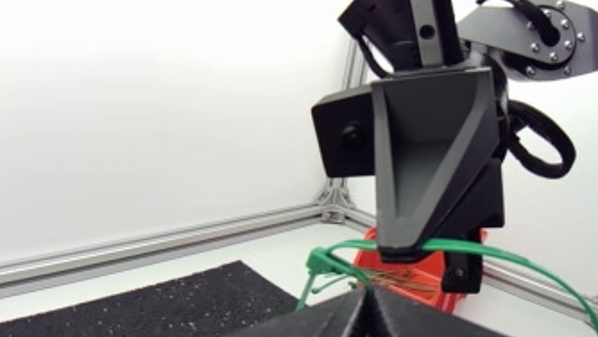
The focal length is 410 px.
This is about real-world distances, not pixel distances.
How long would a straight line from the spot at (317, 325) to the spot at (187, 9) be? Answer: 67.2 cm
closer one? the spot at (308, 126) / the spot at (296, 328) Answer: The spot at (296, 328)
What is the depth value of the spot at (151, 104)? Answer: 64.7 cm
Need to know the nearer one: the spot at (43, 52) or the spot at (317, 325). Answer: The spot at (317, 325)
